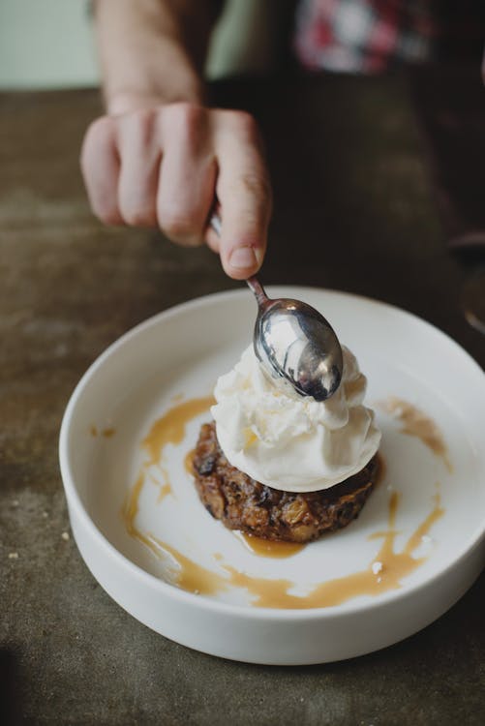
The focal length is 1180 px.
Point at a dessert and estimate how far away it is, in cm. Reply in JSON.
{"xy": [286, 455], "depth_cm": 47.4}
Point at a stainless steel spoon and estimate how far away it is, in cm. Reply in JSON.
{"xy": [294, 342], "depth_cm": 48.1}
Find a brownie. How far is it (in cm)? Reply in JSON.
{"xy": [272, 501], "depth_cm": 48.4}
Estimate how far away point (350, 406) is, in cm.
48.7
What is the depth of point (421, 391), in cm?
55.1
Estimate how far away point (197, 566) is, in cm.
47.4
